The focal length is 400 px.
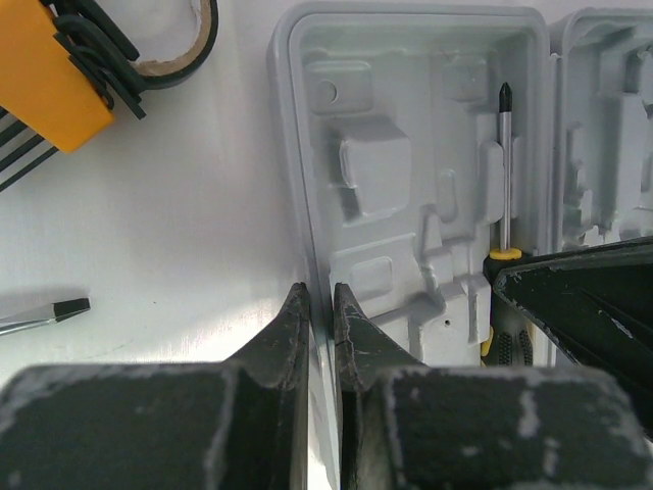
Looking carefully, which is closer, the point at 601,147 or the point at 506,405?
the point at 506,405

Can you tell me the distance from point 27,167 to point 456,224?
0.533 feet

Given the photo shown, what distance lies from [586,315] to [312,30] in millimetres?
148

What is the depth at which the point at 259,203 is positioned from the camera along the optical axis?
146 millimetres

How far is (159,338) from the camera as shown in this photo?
140 millimetres

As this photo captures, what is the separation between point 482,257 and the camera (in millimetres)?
195

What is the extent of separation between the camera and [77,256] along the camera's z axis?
0.12m

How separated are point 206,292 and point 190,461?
11.8 cm

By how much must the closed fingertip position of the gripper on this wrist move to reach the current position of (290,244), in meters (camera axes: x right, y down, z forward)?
(-0.013, -0.019, 0.005)

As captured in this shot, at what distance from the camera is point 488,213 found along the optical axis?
0.18 metres

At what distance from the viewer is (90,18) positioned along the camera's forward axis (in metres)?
0.10

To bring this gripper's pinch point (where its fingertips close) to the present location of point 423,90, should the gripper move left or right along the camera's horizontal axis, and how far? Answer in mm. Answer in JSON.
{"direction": "right", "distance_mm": 41}

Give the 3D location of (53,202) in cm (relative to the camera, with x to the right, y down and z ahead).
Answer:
(-8.3, -1.3, 11.8)

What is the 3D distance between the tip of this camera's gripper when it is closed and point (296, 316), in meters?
0.04

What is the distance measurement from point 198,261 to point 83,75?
6.6 cm

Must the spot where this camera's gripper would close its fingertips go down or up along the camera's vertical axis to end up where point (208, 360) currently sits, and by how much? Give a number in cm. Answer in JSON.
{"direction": "down", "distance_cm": 2.5}

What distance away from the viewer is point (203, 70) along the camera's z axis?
0.13m

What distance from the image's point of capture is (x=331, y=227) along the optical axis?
6.14 inches

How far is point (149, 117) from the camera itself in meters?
0.12

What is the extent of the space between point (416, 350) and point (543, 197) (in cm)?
9.4

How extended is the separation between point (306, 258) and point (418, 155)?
69 mm

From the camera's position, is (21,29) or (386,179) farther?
(386,179)

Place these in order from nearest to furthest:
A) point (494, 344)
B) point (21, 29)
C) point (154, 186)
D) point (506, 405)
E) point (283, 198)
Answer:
point (506, 405), point (21, 29), point (154, 186), point (283, 198), point (494, 344)

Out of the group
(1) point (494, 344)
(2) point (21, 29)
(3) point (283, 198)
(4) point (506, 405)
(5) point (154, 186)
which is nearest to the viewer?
(4) point (506, 405)

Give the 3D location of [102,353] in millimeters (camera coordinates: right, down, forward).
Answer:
(-77, 36, 133)

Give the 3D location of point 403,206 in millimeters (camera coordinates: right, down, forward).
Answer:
(30, -16, 159)
